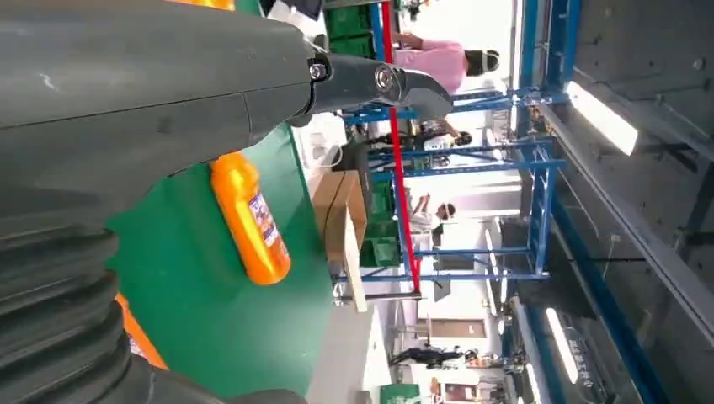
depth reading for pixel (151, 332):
0.452 m.
